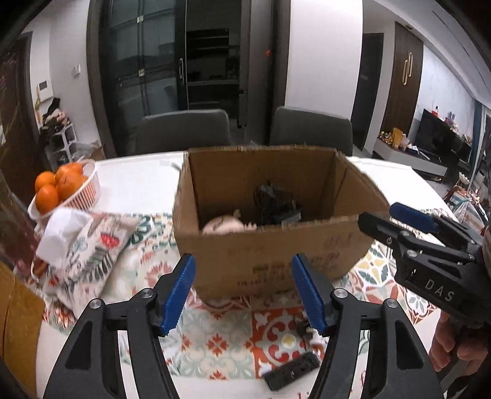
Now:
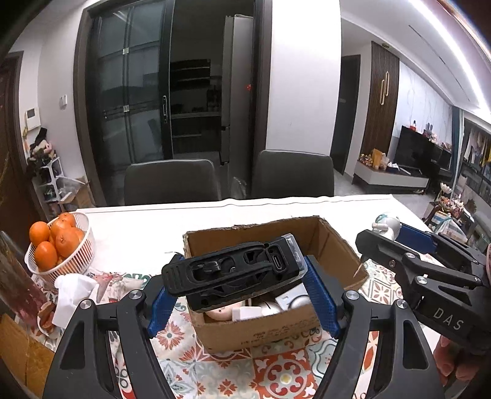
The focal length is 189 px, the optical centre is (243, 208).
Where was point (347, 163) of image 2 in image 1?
[366, 139]
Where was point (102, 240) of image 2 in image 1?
[108, 187]
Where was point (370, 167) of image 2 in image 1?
[390, 146]
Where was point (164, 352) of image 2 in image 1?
hidden
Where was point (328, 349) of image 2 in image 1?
hidden
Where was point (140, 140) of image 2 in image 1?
[155, 103]
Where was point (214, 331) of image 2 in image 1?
[202, 249]
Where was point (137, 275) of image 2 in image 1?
[137, 214]
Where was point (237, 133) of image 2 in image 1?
[255, 97]
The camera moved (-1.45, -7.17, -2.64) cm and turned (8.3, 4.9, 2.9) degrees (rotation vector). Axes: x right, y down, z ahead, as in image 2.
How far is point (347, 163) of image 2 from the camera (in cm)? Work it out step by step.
In image 1: (366, 139)
Lens distortion: too large to triangulate
Estimated depth ≈ 266.4 cm
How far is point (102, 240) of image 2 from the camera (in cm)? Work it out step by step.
In image 1: (108, 187)
Lens distortion: too large to triangulate
Estimated depth ≈ 43.1 cm
